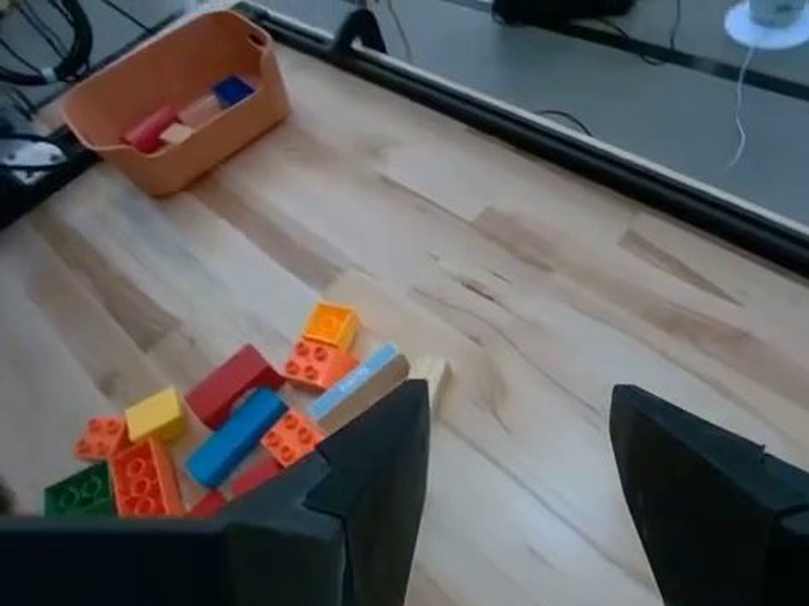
From the wrist camera's view, if the gripper slides left, is it moving toward or away from the blue block at (222, 451)?
Answer: toward
If the camera were level and pointing due north, would the red block at (246, 374) be toward the east or west?
Answer: west
Which way should the blue block at (222, 451) slide to get farther from the centre of the photo, right or left?
Answer: left
